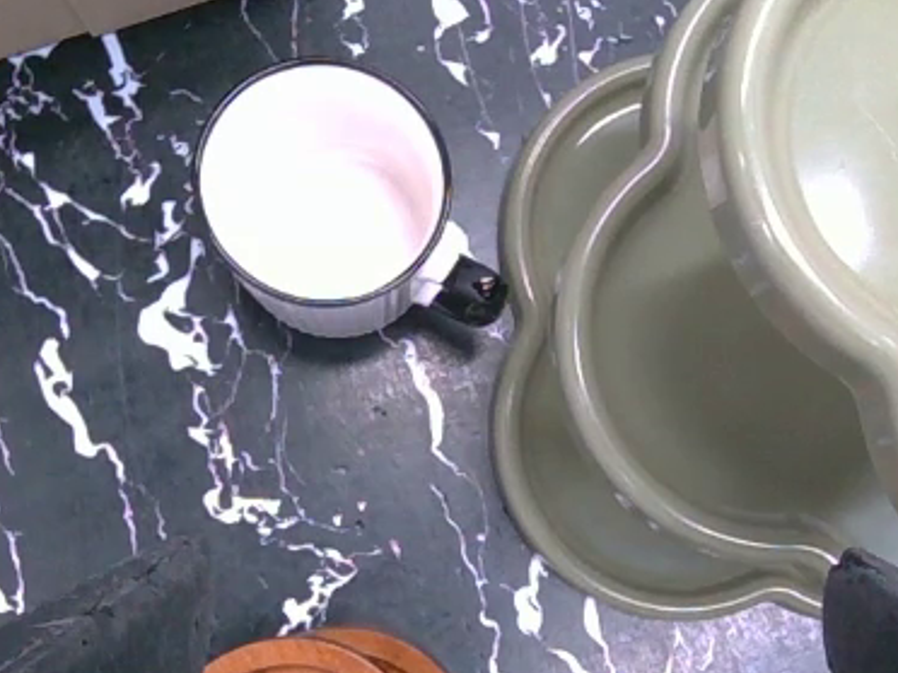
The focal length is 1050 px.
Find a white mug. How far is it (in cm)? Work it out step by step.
Location: (324, 155)
Edges: (229, 263), (447, 165)
Span in the image = sqrt((447 - 229)^2 + (263 - 165)^2) = 239 px
True span: about 8.3 cm
Depth = focal length * true span / span in the image = 1050 * 8.3 / 239 = 36.5 cm
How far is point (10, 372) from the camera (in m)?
0.436
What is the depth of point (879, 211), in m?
0.227
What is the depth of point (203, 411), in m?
0.445
